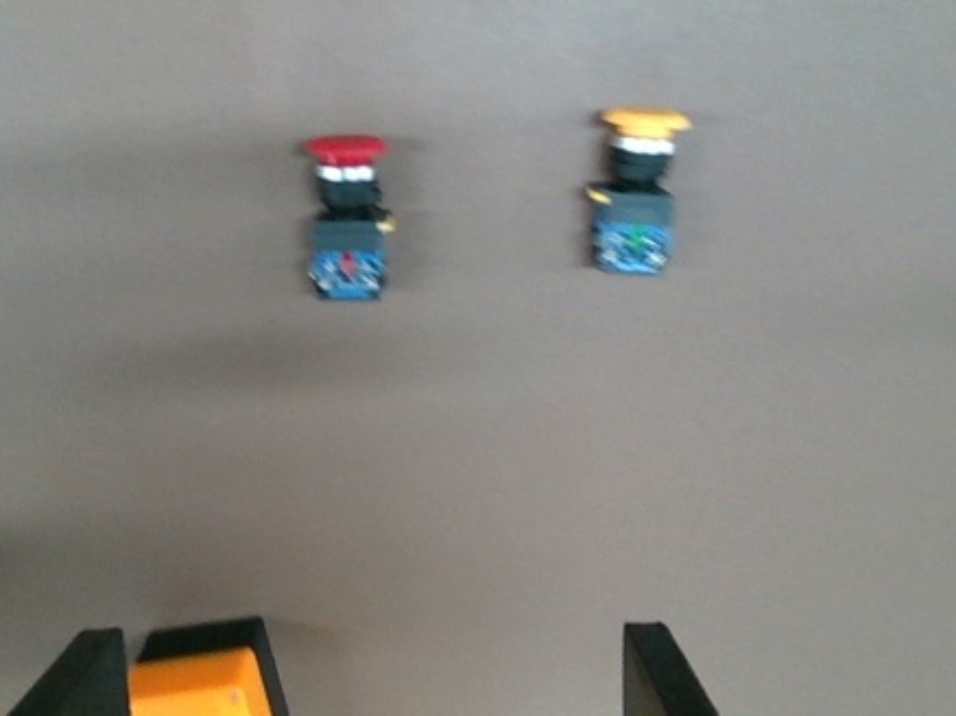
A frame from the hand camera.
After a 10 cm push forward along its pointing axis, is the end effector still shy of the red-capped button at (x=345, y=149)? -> Yes
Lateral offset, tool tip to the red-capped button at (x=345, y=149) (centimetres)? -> left: 2.6
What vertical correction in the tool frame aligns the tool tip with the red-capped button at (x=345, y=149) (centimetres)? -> up: 11.8
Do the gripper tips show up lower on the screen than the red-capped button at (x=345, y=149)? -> Yes
